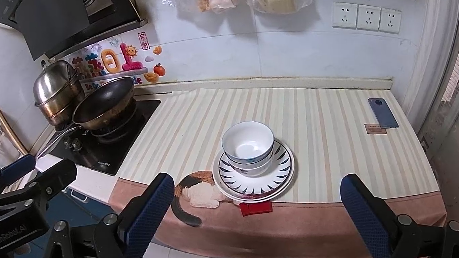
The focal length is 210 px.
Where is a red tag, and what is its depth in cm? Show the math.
Pixel: (256, 207)
Edge pixels: (240, 210), (272, 205)
Apparent size = sqrt((272 - 240)^2 + (210 - 205)^2) = 32 px
True size ≈ 7.3 cm
Distance from the camera = focal length * true size / apparent size = 210 * 7.3 / 32 = 47.9 cm
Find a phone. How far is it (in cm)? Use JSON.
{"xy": [382, 112], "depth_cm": 63.9}
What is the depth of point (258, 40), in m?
0.700
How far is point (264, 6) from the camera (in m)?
0.540
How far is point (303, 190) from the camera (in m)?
0.476
